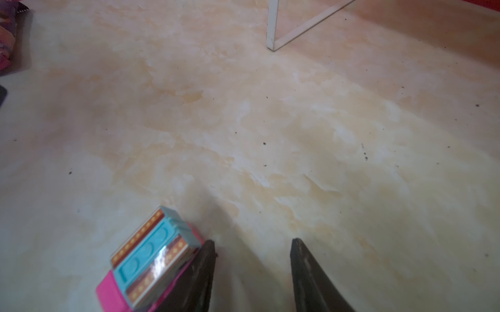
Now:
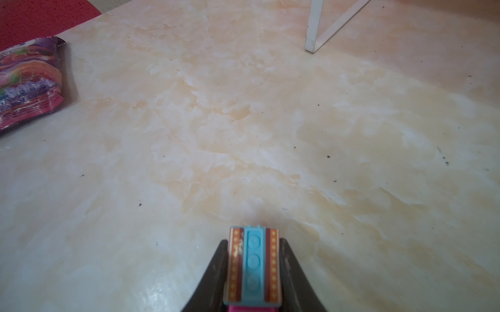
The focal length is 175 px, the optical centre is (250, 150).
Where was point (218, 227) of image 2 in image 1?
[144, 199]
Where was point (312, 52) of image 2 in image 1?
[273, 50]
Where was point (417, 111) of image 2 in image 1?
[352, 112]
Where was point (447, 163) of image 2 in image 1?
[366, 158]
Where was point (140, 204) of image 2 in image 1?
[70, 172]
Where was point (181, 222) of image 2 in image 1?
[108, 192]
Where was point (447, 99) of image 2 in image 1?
[379, 104]
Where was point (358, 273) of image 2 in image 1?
[266, 247]
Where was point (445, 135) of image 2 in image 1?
[370, 134]
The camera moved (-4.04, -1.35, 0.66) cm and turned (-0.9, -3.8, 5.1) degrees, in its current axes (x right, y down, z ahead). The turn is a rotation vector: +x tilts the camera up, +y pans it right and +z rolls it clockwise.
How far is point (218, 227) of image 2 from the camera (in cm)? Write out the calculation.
Same point in image 1: (144, 199)
Lens distortion: small, but non-square pixels can throw off triangulation
Depth by eye ≈ 12.0 cm
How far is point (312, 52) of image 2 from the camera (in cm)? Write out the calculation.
Same point in image 1: (273, 50)
Lens distortion: small, but non-square pixels can throw off triangulation
Depth by eye ≈ 20.1 cm
